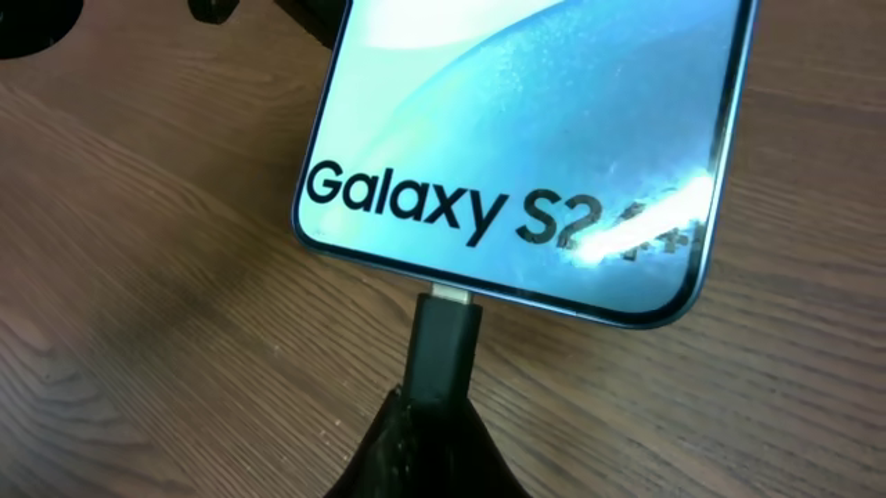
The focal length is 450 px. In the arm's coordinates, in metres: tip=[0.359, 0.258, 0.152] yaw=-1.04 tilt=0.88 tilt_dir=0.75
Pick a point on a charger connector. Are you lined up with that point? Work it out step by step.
Charger connector: at (446, 339)
Spot straight below the gripper: (513, 435)
Gap right in the image ~ 0.005 m (measured in the arm's xy plane; from this camera angle, the point appears left of the landing spot)
Gap up in the image ~ 0.011 m
Image right, in the arm's axes = (cos(yaw), sin(yaw)) = (cos(-1.04), sin(-1.04)) = (0.506, -0.862)
Image up, in the arm's axes = (-sin(yaw), cos(yaw)) = (0.862, 0.506)
Move = gap right * image right + gap up * image up = 0.005 * (0.506, -0.862) + 0.011 * (0.862, 0.506) = (0.012, 0.001) m
New position = tip + move = (0.359, 0.258) + (0.012, 0.001) = (0.371, 0.259) m
Distance to move = sqrt(0.012**2 + 0.001**2) = 0.012 m
Lined up (within 0.02 m)? 0.012 < 0.02, so yes
